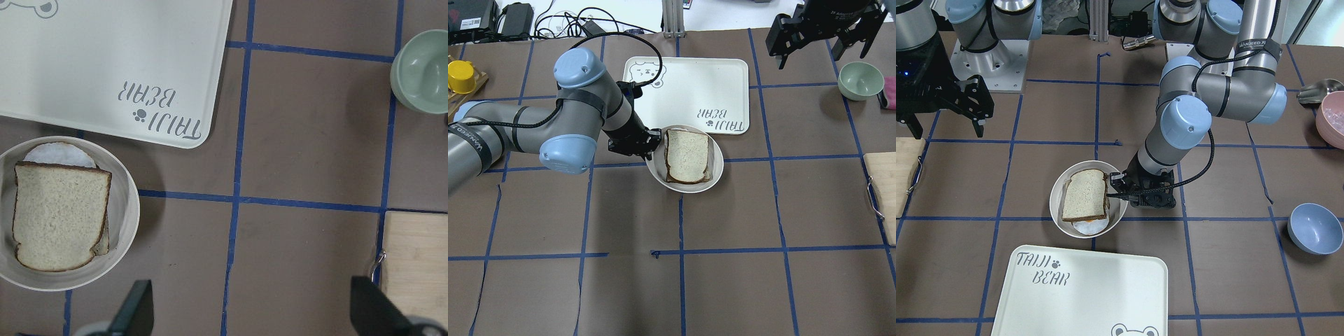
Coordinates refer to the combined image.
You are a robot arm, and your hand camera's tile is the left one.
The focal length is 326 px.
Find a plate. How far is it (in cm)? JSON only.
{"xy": [129, 224], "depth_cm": 49.1}
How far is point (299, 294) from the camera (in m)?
0.52
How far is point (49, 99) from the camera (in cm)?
48.6
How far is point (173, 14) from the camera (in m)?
0.49
